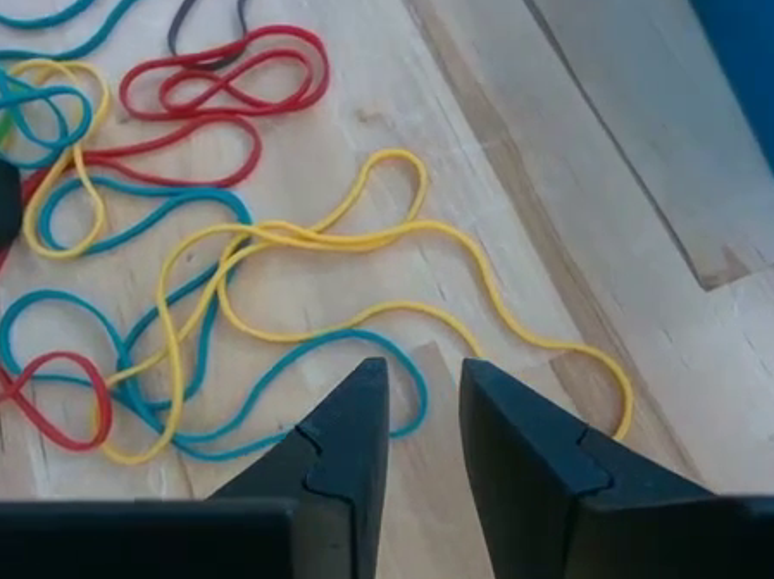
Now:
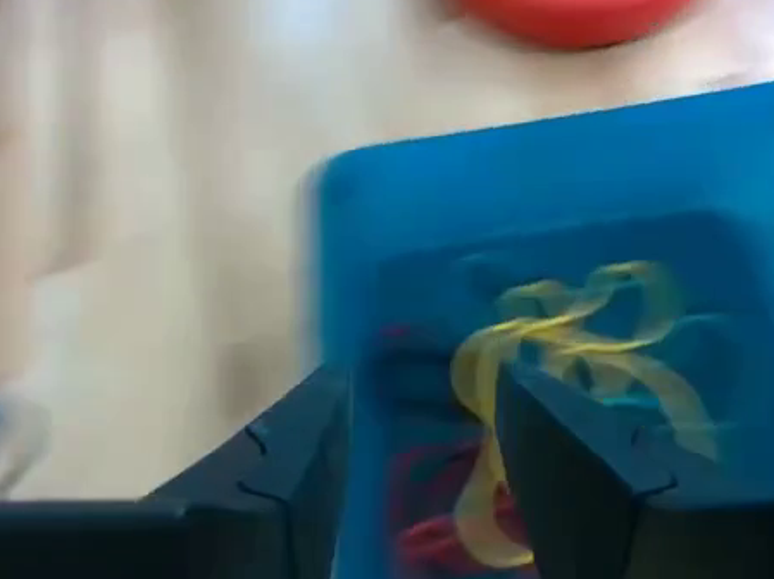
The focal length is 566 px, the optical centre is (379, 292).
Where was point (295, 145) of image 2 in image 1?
out of view
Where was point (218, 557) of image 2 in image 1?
on the gripper
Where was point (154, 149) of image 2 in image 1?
out of view
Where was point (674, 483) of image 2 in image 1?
on the gripper
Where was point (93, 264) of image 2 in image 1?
out of view
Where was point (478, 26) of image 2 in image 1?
out of view
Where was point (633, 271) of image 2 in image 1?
out of view
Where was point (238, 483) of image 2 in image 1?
on the gripper
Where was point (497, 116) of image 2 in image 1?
out of view
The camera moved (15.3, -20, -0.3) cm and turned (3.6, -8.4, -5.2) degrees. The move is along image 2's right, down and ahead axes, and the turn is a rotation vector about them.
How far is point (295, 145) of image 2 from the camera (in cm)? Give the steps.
Match in image 1: out of view, so can't triangulate
Depth: about 28.9 cm
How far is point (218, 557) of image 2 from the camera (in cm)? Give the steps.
Match in image 1: it moves with the camera, so can't triangulate
Depth: about 4.0 cm
